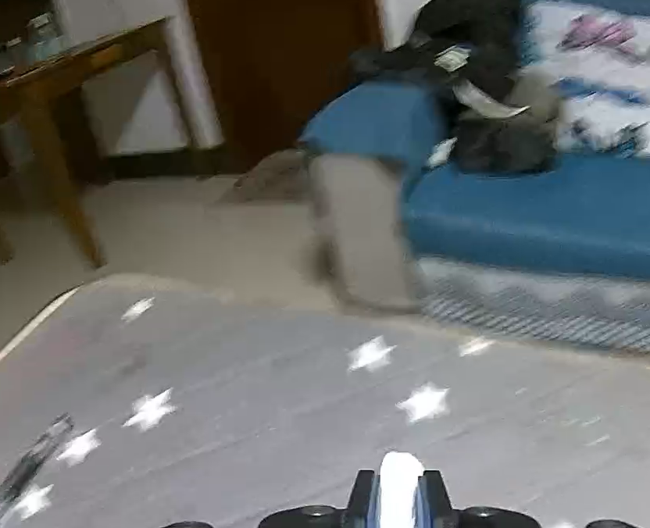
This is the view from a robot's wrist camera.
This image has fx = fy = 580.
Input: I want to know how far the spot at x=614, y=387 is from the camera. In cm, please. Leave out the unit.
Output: 26.3
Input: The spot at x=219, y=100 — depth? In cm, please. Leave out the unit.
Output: 247.1
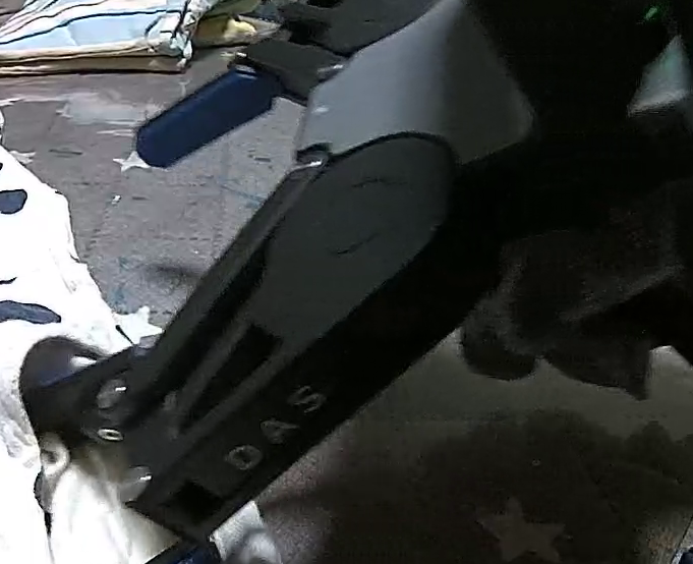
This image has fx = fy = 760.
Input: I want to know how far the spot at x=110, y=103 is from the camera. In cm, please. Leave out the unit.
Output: 45.7
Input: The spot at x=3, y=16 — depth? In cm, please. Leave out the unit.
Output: 189.1
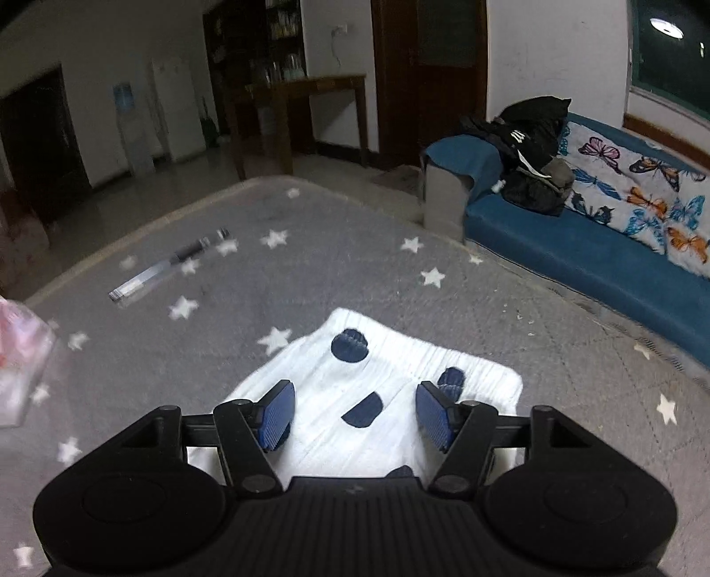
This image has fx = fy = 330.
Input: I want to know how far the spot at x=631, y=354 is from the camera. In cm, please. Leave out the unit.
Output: 18.1
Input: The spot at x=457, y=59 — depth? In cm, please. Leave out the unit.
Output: 156.8
